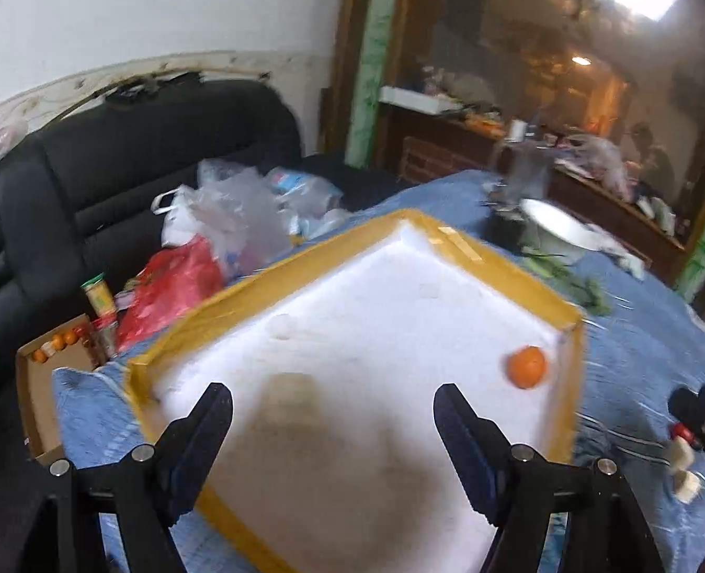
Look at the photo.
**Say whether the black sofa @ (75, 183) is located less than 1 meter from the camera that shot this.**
Yes

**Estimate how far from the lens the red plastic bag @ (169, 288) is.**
0.484 meters

